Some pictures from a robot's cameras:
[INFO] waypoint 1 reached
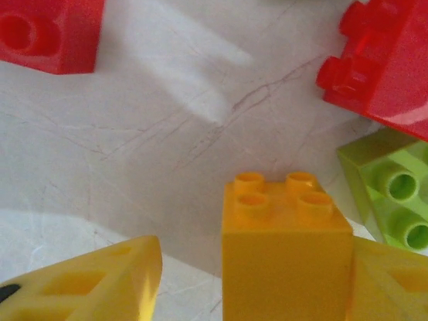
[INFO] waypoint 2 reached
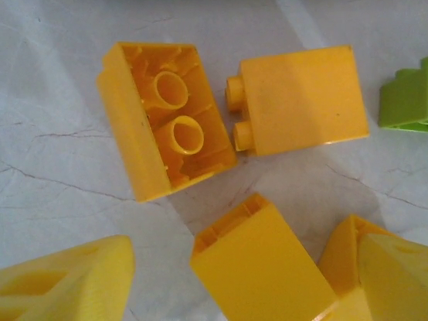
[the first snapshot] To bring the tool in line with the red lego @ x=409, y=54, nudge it right.
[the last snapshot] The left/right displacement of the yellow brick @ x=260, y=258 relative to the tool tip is 0.004 meters right.
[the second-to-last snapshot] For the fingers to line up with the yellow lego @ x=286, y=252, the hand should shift 0.009 meters right.
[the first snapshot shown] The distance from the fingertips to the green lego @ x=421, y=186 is 0.054 meters.
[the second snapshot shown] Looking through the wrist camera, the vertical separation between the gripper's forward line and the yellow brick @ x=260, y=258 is 0.002 meters down.
